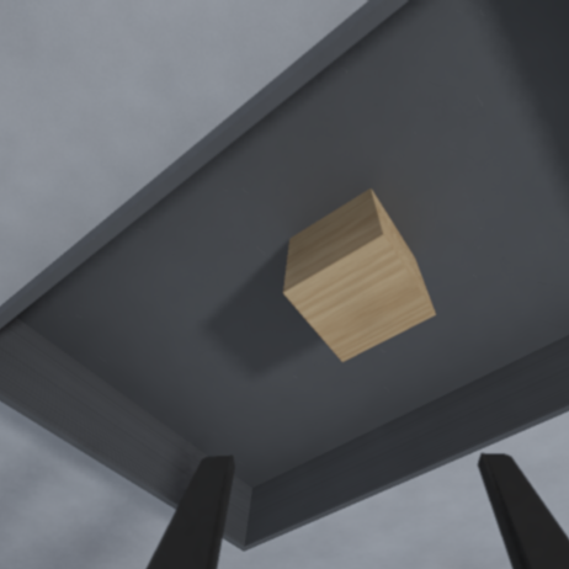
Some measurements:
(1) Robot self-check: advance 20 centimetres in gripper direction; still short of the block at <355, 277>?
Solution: No
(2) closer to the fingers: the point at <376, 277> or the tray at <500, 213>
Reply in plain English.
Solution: Between the tray and the point at <376, 277>, the end-of-arm tool is nearest to the point at <376, 277>.
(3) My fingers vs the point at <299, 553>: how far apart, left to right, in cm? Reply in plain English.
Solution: Seen from the wrist camera, the point at <299, 553> is offset from the fingertips by 3.0 centimetres to the left.
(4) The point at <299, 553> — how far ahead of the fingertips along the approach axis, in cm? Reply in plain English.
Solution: Along the gripper's pointing direction, the point at <299, 553> lies ahead of the fingertips by 12.4 centimetres.
